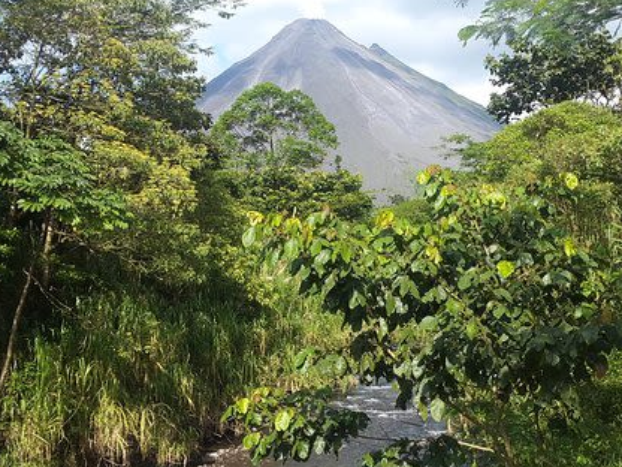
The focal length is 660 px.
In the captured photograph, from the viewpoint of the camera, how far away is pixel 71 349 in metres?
7.41

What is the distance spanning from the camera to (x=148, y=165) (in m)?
7.64

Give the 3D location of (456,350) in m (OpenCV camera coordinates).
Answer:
(0.75, 0.60, 3.32)

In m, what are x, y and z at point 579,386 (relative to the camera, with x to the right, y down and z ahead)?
(1.79, 1.02, 4.29)

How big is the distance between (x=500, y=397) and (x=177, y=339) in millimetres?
5503

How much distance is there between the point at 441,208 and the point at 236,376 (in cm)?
612

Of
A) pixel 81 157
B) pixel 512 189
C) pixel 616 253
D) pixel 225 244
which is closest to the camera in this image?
pixel 512 189

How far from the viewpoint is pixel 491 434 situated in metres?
4.08

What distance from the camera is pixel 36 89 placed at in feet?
26.4

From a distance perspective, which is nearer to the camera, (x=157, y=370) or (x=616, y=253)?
(x=616, y=253)

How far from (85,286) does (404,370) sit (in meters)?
6.12

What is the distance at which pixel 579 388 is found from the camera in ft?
14.0

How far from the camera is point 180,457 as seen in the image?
778 cm

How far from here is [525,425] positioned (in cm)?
425

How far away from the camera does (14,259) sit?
7.78 m

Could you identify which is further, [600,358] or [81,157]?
[81,157]

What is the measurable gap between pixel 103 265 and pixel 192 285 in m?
1.55

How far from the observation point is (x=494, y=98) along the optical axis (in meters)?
36.6

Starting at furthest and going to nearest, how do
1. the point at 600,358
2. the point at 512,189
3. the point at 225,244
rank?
the point at 225,244 > the point at 512,189 > the point at 600,358

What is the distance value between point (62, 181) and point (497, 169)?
12.9 meters

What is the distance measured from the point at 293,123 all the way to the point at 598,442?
97.9ft

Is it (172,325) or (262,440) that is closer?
(262,440)

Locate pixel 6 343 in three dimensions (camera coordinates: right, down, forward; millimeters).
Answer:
(-3461, 1259, 7504)
